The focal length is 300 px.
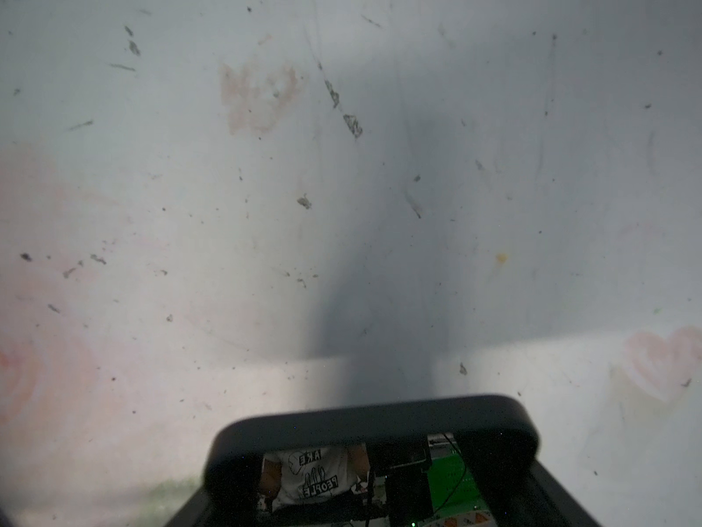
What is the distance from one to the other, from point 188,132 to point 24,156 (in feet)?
0.194

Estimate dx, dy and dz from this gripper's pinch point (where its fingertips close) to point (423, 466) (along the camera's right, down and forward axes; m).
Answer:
(0.022, 0.019, 0.018)

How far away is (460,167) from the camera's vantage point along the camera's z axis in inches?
4.46

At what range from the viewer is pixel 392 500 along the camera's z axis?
0.110m

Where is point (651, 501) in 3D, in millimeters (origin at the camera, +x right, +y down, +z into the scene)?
(142, 105, 125)

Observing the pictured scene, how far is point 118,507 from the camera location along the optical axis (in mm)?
131

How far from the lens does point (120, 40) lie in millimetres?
113

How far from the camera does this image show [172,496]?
130mm

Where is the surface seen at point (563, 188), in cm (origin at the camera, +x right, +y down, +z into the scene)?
(8.4, -2.8, 11.3)

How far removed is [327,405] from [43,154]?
137 mm

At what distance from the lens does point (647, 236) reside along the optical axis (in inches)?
4.45

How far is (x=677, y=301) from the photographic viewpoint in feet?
0.378

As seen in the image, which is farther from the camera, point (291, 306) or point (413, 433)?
point (291, 306)

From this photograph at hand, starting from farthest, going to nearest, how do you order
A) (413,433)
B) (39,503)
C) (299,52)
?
(39,503), (299,52), (413,433)

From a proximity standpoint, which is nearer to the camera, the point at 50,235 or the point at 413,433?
the point at 413,433

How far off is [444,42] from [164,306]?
14.2 centimetres

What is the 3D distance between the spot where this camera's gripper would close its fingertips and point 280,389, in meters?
0.047

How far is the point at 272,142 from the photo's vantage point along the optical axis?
0.115m

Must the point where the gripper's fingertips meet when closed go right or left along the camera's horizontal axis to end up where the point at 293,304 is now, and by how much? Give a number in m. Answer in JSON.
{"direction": "left", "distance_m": 0.028}

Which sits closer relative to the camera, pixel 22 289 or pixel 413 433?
pixel 413 433

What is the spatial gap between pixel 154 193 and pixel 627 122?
182 mm

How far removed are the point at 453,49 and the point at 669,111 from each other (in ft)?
0.287

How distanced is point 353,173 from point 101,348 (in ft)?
0.391

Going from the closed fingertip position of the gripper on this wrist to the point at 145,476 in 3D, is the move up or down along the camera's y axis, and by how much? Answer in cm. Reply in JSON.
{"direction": "down", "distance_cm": 3.0}

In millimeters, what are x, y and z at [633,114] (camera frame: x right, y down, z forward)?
(109, -54, 109)

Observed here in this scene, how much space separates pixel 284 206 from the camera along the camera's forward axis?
0.383 ft

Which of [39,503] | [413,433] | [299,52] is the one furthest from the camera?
[39,503]
